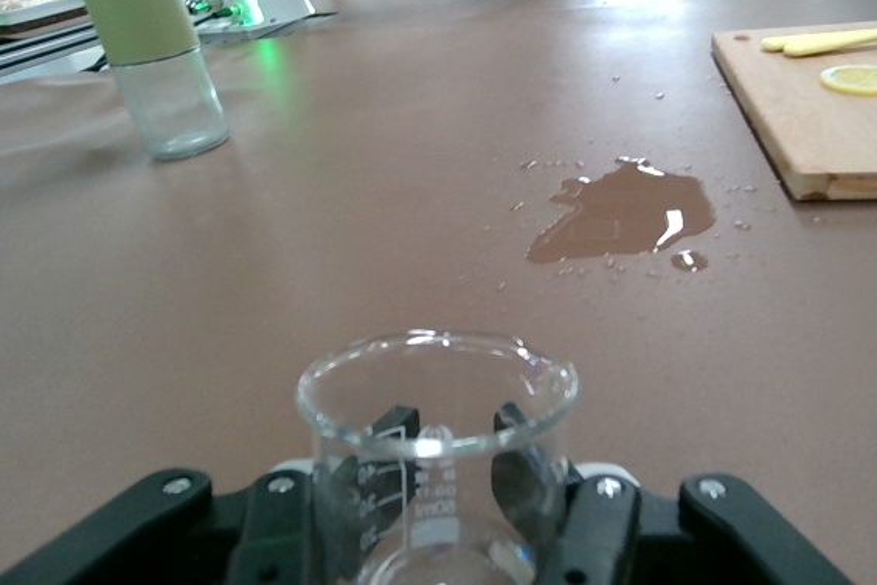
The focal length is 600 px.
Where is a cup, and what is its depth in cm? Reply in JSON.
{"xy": [440, 449], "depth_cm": 10.3}
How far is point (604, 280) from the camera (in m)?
0.29
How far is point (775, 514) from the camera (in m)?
0.10
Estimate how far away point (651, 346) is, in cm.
24.2
